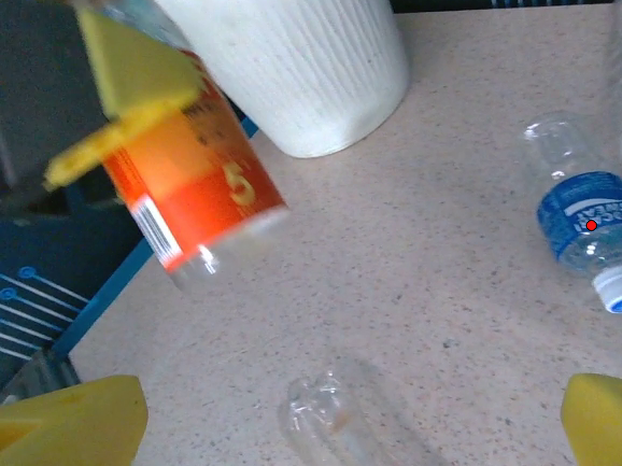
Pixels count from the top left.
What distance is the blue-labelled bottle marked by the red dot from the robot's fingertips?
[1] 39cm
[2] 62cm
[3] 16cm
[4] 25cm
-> [4] 25cm
